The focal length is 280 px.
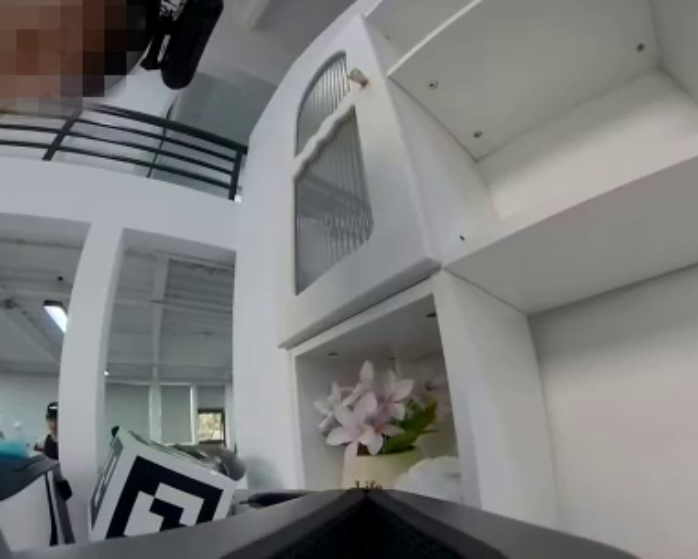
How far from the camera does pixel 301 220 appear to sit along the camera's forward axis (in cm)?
46.0

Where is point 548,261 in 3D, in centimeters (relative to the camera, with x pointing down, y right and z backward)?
(-2.4, 17.7, -21.7)

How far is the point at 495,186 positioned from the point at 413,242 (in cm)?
33.1

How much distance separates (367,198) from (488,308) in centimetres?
17.8

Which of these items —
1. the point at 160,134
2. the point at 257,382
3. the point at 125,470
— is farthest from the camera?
the point at 160,134

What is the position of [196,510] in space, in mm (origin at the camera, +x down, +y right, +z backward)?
(116, -85, -105)

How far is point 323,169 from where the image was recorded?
438mm

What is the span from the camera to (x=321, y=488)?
32.5 cm

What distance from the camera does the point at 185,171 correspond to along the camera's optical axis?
220.1 centimetres

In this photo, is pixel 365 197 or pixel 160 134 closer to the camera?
pixel 365 197

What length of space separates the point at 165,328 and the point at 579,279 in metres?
3.769

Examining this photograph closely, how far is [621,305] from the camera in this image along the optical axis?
0.862ft

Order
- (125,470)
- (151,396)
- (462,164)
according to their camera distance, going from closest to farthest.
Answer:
(125,470), (462,164), (151,396)

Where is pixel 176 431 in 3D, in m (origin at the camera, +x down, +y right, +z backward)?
(2.429, -3.017, -3.862)

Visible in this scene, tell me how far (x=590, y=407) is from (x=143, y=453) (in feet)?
1.482

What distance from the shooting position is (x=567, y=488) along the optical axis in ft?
0.771

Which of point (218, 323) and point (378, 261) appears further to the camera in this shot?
point (218, 323)

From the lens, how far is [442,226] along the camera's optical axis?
258mm

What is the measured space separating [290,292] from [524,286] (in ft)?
1.046

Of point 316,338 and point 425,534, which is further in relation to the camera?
point 316,338

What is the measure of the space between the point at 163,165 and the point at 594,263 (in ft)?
9.002

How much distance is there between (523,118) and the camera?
1.353 ft

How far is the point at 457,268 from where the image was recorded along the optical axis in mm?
228
